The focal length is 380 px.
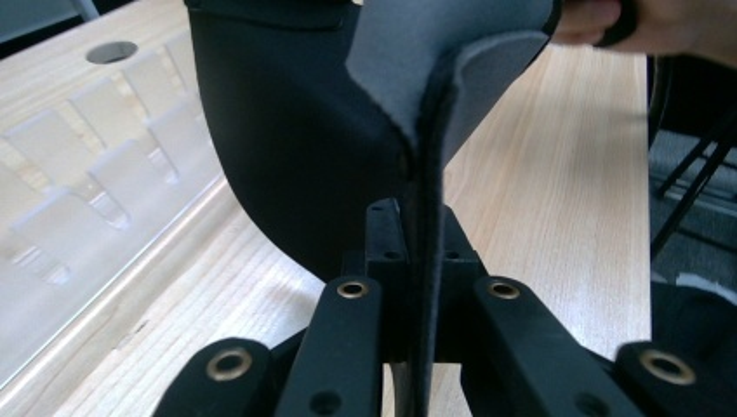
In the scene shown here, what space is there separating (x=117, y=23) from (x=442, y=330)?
53.7 cm

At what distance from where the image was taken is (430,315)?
0.231 feet

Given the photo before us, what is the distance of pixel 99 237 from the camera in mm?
198

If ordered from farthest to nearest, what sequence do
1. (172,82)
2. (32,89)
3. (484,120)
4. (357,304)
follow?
(32,89), (484,120), (172,82), (357,304)

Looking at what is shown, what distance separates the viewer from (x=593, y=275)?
0.726 ft

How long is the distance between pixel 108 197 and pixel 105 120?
0.080 meters

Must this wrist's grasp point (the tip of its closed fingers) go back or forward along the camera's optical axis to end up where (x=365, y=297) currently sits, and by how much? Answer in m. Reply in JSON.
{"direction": "back", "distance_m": 0.041}

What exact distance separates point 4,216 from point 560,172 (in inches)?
14.04

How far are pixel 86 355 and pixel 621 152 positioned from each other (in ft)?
1.241

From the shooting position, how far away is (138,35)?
0.420 m

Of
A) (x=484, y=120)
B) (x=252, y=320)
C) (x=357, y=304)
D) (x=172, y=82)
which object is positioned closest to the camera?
(x=357, y=304)

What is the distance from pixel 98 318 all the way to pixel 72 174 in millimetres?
98

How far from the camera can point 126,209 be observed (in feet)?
0.679

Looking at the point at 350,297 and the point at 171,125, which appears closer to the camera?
the point at 350,297

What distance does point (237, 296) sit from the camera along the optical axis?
212 millimetres

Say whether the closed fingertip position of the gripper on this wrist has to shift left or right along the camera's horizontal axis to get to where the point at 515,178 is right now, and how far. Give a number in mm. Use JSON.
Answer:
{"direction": "right", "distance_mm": 97}

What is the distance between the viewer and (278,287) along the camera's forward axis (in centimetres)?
21.5

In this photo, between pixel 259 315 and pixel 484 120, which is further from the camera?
pixel 484 120

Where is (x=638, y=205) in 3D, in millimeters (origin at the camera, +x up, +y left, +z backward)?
(3, -186, -257)

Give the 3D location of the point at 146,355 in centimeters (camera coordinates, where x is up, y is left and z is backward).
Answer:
(-7.4, 11.4, -19.0)

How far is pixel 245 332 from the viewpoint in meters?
0.198

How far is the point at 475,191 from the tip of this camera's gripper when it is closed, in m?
0.168

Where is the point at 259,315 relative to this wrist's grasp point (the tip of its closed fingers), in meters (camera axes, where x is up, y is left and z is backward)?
(-0.052, 0.069, -0.092)

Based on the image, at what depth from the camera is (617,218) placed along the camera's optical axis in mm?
250

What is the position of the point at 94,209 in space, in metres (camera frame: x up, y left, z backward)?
(0.001, 0.141, -0.190)

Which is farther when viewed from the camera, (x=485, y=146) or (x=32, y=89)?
(x=32, y=89)

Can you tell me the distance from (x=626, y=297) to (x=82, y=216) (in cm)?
29.5
